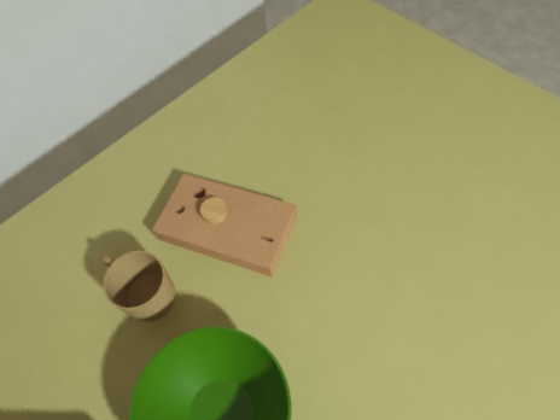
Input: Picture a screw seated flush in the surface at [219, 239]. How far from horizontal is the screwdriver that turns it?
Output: 90 deg.
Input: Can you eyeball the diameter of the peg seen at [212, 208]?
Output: 3.5 centimeters.
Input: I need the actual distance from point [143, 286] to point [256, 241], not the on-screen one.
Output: 16.5 centimeters.
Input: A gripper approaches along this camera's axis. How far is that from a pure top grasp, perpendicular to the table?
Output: 31 deg.
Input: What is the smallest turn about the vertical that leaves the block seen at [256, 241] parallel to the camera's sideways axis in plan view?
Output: 21 deg.
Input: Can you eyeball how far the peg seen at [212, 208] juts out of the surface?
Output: 1.2 centimeters.
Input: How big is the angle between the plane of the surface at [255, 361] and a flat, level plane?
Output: 56 deg.
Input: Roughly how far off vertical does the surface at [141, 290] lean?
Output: 90 deg.
